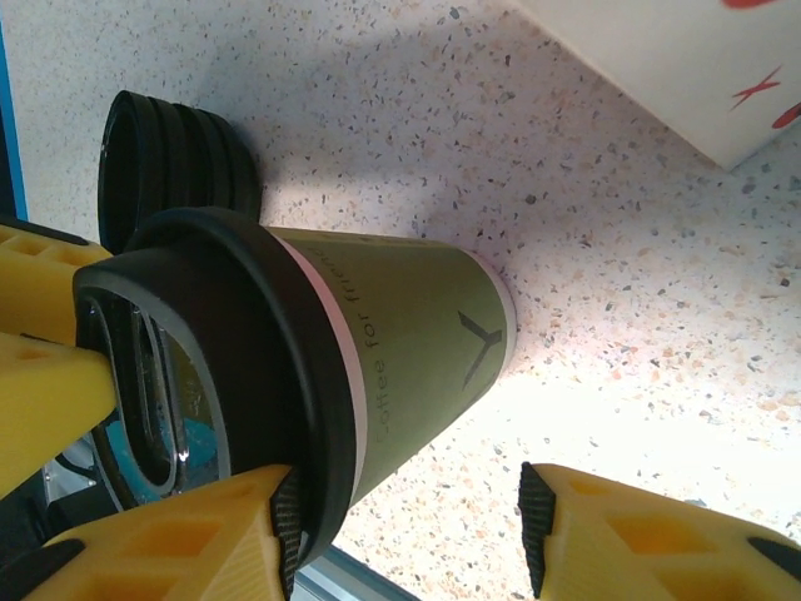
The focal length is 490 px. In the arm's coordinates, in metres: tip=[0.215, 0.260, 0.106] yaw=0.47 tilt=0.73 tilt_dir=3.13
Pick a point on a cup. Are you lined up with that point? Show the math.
Cup: at (413, 338)
Where the gripper would land, going straight down: (583, 371)
Offset right in the image: about -0.014 m
Offset up in the image: about 0.024 m
Image right, in the arm's axes = (cos(yaw), sin(yaw)) = (cos(0.47), sin(0.47)) = (0.892, 0.453)
Image up, in the arm's axes = (-sin(yaw), cos(yaw)) = (-0.453, 0.892)
Move = offset right * image right + offset up * image up = -0.014 * (0.892, 0.453) + 0.024 * (-0.453, 0.892) = (-0.023, 0.015) m
Goal = tip + move = (0.215, 0.260) + (-0.023, 0.015) = (0.192, 0.275) m
Distance to move = sqrt((-0.023)^2 + 0.015^2) = 0.027 m
Lined up (within 0.02 m)? 0.027 >= 0.02, so no
